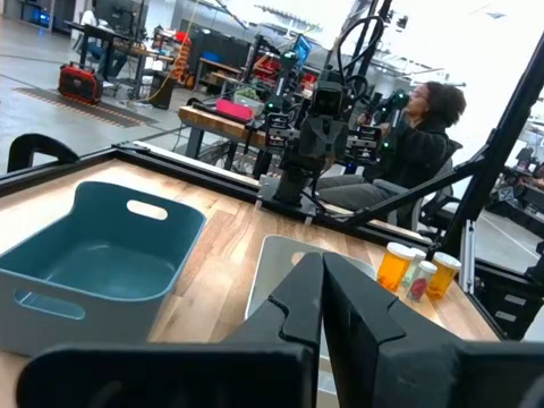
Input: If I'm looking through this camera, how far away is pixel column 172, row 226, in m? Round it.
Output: 0.45 metres
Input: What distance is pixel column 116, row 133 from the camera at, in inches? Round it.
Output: 163 inches
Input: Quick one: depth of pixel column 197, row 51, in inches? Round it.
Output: 198 inches
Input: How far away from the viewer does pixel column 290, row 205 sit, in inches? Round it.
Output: 30 inches
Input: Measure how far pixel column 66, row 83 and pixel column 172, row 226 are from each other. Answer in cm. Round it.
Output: 540 centimetres
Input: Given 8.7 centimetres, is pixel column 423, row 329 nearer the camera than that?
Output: yes
